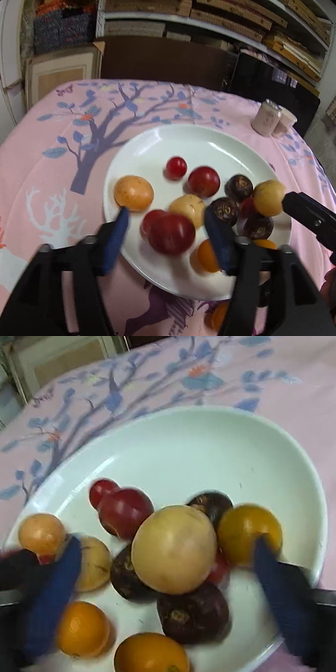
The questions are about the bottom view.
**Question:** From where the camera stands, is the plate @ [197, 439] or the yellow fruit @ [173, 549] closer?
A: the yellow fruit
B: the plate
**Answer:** A

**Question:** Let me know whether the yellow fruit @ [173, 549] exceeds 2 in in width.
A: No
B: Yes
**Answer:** A

